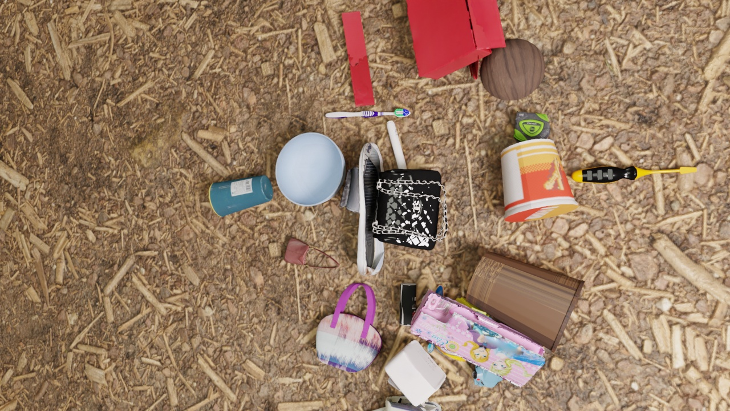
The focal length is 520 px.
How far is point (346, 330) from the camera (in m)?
1.023
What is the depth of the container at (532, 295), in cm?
92.1
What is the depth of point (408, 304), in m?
1.015
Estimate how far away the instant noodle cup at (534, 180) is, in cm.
92.7
